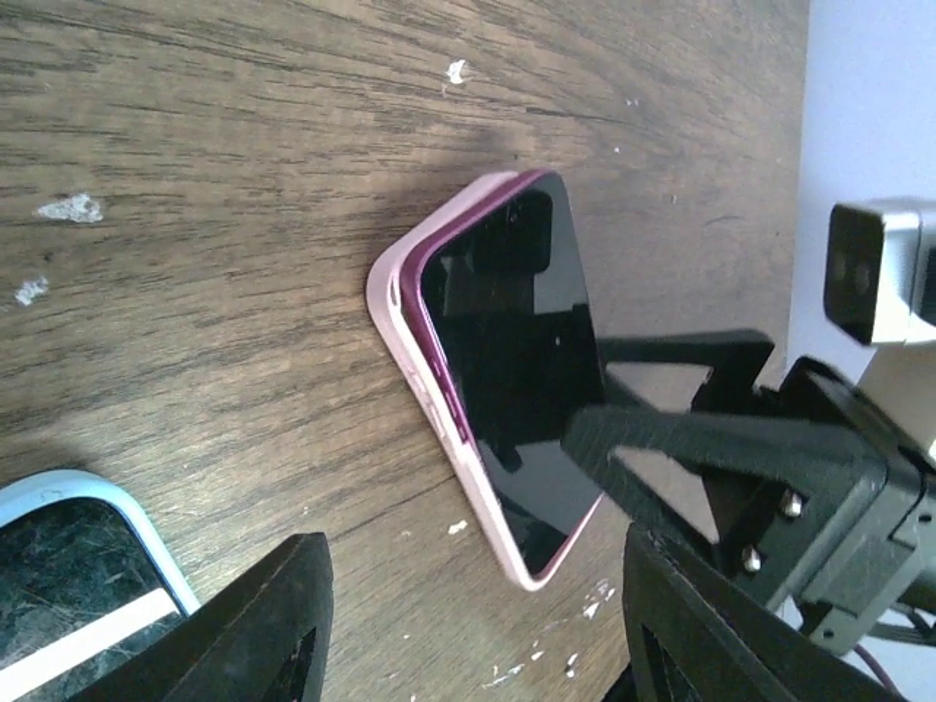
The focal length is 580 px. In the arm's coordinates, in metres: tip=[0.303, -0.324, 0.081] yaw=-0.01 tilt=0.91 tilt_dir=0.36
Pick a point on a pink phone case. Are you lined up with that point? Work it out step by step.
Pink phone case: at (492, 189)
Where the gripper would land if lowered straight down: (253, 472)
Gap right in the picture ≈ 0.076 m
Gap up in the picture ≈ 0.074 m
Picture right, in the arm's axes = (cos(yaw), sin(yaw)) = (cos(-0.01), sin(-0.01)) = (1.000, -0.010)
Picture up, in the arm's axes = (-sin(yaw), cos(yaw)) = (0.010, 1.000)
Move = gap right × picture right + gap up × picture up = 0.076 × (1.000, -0.010) + 0.074 × (0.010, 1.000) = (0.077, 0.073) m
Target = tip + move = (0.303, -0.324) + (0.077, 0.073) = (0.380, -0.251) m
Length of the move = √(0.077² + 0.073²) = 0.106 m
Lined up (within 0.02 m)? 0.106 ≥ 0.02, so no
